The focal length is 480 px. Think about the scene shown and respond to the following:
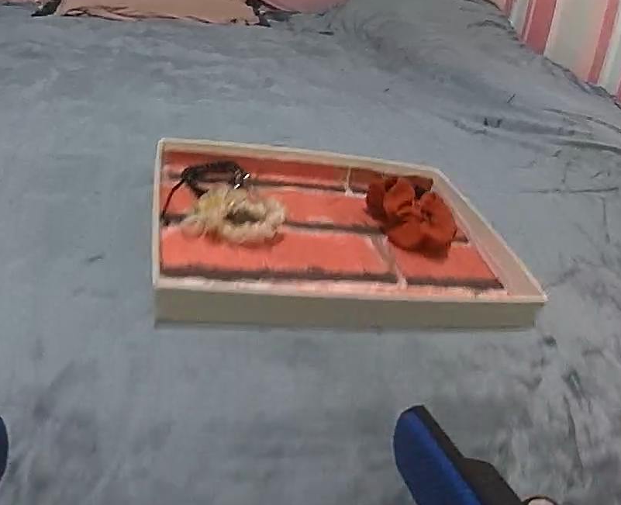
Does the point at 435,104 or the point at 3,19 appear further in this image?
the point at 3,19

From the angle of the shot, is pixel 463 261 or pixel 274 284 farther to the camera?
pixel 463 261

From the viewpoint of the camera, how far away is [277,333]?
32.3 cm

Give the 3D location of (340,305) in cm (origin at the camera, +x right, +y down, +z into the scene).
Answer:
(2.1, 3.6, 32.6)

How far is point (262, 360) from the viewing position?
0.985 feet

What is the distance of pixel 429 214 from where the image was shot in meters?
0.469

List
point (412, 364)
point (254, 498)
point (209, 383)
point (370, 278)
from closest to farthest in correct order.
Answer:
1. point (254, 498)
2. point (209, 383)
3. point (412, 364)
4. point (370, 278)

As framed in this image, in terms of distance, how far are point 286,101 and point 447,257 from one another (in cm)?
43.6

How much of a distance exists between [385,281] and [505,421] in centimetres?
15.7

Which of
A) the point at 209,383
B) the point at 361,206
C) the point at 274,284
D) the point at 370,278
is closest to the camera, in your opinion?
the point at 209,383

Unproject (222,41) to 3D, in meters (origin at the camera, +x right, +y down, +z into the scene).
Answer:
(-0.205, -0.544, 1.132)

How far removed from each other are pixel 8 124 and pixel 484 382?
0.616 metres

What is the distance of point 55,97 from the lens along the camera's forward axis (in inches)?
24.47

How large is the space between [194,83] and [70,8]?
35.46 inches

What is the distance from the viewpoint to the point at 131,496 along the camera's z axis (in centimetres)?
19.9

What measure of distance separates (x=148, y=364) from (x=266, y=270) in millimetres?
136

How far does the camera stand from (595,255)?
53.9 centimetres

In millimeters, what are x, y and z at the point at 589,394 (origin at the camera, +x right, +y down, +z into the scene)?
(245, 113, 345)

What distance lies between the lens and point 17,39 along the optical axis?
0.911 m

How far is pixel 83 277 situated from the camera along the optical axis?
32.2cm

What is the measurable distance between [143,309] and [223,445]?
0.118m

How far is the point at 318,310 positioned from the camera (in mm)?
325

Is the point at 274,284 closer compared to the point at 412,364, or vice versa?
the point at 412,364
